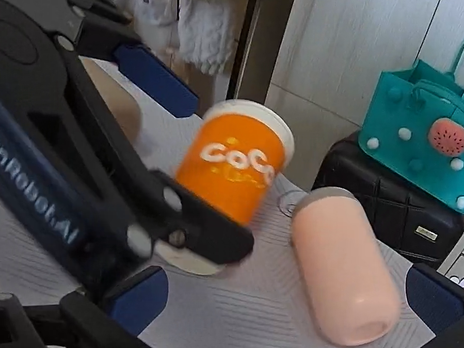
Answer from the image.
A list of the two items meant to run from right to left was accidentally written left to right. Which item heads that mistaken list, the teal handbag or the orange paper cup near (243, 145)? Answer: the orange paper cup
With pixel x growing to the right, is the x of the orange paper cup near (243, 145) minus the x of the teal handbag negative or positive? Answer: negative
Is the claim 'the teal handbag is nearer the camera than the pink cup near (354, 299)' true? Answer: no
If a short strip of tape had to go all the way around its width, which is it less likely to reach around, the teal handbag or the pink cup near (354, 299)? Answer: the teal handbag
